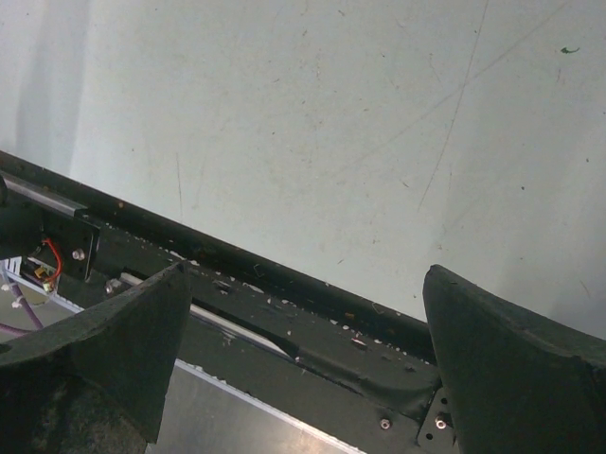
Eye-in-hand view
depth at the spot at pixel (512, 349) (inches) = 3
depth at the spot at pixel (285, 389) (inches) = 17
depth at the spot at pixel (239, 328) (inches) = 17
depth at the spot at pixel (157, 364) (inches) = 5
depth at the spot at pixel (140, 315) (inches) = 4
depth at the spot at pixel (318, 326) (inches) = 16
